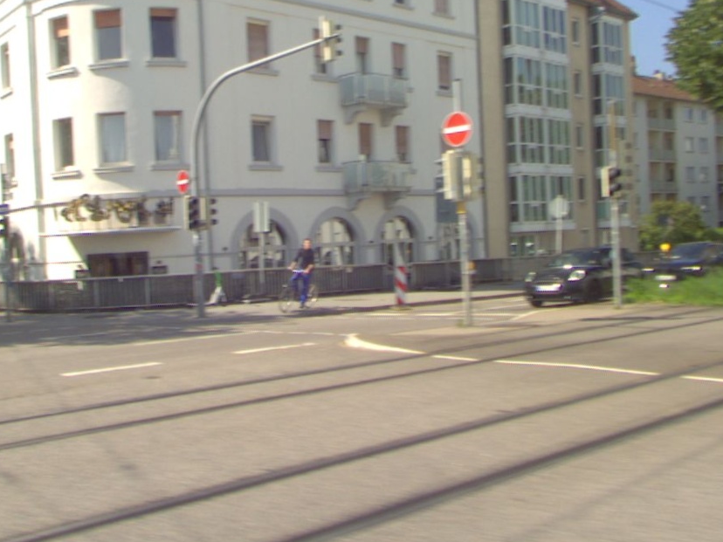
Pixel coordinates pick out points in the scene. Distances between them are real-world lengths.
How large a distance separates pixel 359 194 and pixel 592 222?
19.8 meters

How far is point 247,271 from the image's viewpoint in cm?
2658

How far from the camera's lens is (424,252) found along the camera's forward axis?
38401 millimetres

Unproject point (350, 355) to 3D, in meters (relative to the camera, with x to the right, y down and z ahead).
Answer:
(-0.18, 1.13, 11.96)

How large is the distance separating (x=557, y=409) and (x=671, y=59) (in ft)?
73.2

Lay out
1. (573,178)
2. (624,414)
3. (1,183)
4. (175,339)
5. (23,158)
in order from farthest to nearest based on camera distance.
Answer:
1. (573,178)
2. (1,183)
3. (23,158)
4. (175,339)
5. (624,414)

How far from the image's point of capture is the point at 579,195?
48423mm

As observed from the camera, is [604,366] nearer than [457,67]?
Yes

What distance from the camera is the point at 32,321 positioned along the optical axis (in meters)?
22.5

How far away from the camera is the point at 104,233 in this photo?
27.6 meters

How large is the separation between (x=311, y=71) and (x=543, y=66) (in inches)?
625

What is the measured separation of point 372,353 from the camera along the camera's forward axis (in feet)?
39.6

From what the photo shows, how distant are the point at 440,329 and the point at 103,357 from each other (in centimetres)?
635

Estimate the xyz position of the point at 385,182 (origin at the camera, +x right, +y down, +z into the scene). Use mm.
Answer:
(894, -3395, 34580)

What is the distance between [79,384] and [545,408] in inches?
208

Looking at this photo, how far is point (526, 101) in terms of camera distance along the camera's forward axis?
43.1 metres

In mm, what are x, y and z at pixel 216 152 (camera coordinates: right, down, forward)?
(-5105, -4002, 29569)

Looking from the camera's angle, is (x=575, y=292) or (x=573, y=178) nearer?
(x=575, y=292)

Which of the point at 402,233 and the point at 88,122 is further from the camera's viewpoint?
the point at 402,233

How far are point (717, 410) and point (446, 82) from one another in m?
33.6

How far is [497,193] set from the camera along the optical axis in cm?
4250

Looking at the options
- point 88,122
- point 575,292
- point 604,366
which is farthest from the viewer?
point 88,122

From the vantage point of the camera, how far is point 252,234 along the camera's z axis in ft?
102
